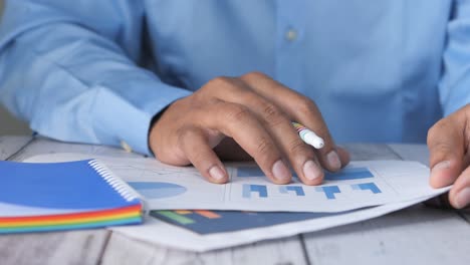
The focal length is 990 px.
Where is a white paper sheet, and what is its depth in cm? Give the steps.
Position in the image: (241, 220)
Edges: (27, 160), (446, 190)
Size in pixels = √((446 − 27)² + (190 − 160)²) = 420 px
Real size ≈ 29.5 cm
Depth = focal length × real size / size in pixels = 990 × 29.5 / 420 = 69.5 cm
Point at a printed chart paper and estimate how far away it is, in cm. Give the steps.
Position in the image: (267, 193)
Edges: (29, 160), (445, 190)
Size in pixels = √((445 − 29)² + (190 − 160)²) = 417 px
Real size ≈ 32.4 cm
Depth = focal length × real size / size in pixels = 990 × 32.4 / 417 = 76.9 cm
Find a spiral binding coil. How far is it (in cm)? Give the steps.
Position in the image: (114, 181)
Edges: (89, 161), (141, 200)
Size in pixels = √((141 − 89)² + (200 − 161)²) = 65 px
Real size ≈ 4.8 cm
Depth = focal length × real size / size in pixels = 990 × 4.8 / 65 = 73.1 cm
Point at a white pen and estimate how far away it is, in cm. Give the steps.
Position in the image: (308, 136)
Edges: (292, 122), (321, 147)
Size in pixels = √((321 − 292)² + (147 − 122)²) = 38 px
Real size ≈ 3.1 cm
Depth = focal length × real size / size in pixels = 990 × 3.1 / 38 = 80.8 cm
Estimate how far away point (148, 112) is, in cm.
96.0
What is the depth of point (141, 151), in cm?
94.5
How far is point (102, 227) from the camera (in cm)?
69.2
